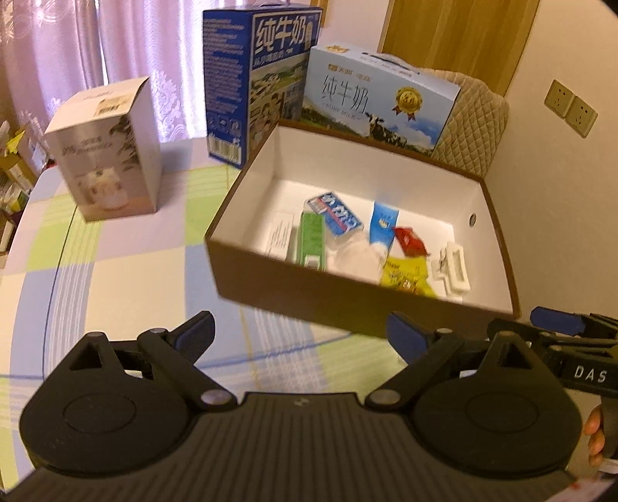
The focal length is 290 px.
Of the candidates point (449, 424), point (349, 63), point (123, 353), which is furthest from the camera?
point (349, 63)

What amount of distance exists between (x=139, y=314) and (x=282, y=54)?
17.40 inches

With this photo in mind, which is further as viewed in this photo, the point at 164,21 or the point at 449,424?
the point at 164,21

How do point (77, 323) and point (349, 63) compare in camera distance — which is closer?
point (77, 323)

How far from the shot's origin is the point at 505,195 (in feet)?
2.523

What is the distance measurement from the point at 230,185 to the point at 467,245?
15.91 inches

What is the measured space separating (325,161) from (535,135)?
710 mm

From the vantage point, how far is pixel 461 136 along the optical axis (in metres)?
0.685

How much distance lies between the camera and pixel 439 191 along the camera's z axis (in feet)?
1.413

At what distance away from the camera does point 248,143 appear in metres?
0.455

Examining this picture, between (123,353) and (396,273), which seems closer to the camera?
(123,353)

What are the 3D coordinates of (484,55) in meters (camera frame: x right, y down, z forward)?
(0.498, -0.515, 0.536)

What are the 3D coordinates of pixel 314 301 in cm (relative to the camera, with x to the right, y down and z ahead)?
(1.3, 5.8, 29.3)

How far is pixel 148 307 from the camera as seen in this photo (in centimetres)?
32.1

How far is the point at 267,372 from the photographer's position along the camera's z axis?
299mm

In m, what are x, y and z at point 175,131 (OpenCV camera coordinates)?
(-0.654, -0.595, 1.316)

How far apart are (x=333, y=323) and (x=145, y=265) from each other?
0.859 feet

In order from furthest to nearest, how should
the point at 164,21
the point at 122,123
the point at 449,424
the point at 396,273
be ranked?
the point at 164,21, the point at 396,273, the point at 122,123, the point at 449,424

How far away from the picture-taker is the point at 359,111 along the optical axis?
481 mm

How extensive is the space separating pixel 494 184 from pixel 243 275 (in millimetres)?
913

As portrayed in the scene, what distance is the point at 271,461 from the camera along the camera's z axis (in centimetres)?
4.2

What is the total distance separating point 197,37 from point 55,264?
3.819 ft

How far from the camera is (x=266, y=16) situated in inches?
12.03
